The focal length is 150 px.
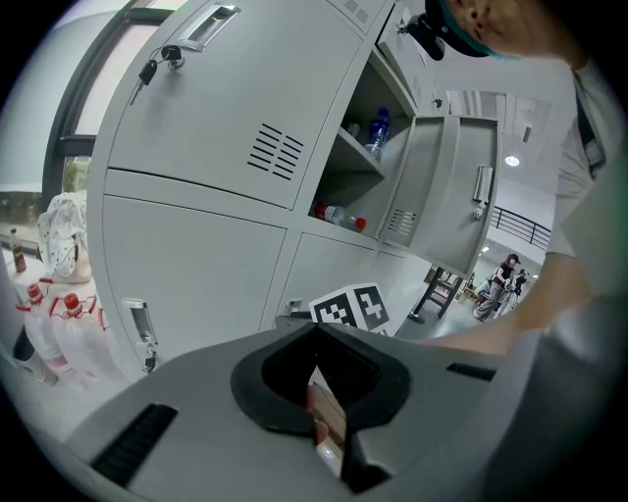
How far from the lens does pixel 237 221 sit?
0.187m

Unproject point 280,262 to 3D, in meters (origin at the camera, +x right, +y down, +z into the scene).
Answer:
(-0.060, 0.020, 0.252)

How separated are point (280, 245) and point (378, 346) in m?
0.203

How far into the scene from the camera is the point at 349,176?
1.712ft

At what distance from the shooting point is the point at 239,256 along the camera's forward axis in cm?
20.8

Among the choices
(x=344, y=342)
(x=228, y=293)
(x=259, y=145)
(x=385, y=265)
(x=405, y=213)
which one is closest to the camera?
(x=344, y=342)

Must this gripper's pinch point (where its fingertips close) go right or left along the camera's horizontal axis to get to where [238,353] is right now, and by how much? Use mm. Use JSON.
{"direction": "left", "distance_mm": 46}

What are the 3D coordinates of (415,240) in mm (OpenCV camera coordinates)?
(243, -24, 318)

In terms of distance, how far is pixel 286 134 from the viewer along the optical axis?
173mm

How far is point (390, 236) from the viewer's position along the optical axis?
38.4 centimetres

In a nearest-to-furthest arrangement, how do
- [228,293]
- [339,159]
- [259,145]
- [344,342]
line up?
[344,342] < [259,145] < [228,293] < [339,159]

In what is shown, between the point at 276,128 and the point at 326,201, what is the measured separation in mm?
461

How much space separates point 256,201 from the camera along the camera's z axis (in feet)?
0.629

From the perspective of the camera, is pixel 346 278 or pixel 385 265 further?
pixel 385 265

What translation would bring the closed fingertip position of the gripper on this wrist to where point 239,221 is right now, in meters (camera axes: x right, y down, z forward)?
(-0.111, -0.094, 0.079)

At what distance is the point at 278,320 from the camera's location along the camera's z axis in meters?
0.271

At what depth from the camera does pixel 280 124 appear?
0.162 m

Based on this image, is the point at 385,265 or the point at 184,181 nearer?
the point at 184,181

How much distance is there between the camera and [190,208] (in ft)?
0.480

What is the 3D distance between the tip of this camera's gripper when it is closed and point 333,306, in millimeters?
69

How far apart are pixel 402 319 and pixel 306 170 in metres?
1.167

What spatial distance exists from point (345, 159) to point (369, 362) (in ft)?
1.567

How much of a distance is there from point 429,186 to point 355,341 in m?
0.412

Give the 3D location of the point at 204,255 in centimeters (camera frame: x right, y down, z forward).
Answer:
(-15.2, 0.7, 17.7)

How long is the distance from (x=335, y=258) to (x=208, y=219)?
25.4 cm

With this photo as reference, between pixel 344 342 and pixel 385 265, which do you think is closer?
pixel 344 342

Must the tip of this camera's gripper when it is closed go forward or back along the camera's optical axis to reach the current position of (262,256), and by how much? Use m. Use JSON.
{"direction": "forward", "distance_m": 0.119}
